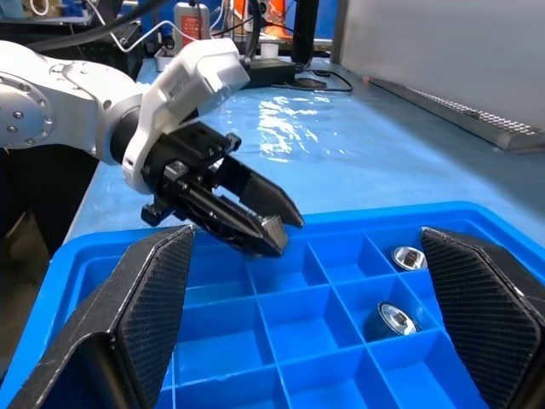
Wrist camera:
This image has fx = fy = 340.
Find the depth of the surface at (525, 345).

Approximately 2.4 in

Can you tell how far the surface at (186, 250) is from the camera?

Approximately 3.8 in

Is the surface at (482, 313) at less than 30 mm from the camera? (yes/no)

No

